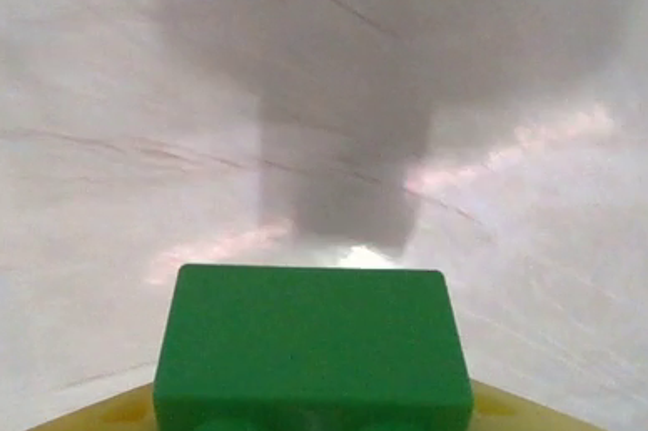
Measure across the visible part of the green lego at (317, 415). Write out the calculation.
Physical size ≈ 3.2 cm
Opposite edges: (157, 415), (470, 415)
Size in the image = 470 − 157 = 313 px
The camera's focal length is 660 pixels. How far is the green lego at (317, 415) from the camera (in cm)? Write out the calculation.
Depth = focal length × physical size / size in the image = 660 × 3.2 / 313 = 6.7 cm
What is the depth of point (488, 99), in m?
0.125
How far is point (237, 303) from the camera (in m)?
0.073
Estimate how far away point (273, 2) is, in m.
0.123
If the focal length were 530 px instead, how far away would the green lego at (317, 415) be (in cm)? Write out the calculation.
Depth = focal length × physical size / size in the image = 530 × 3.2 / 313 = 5.4 cm
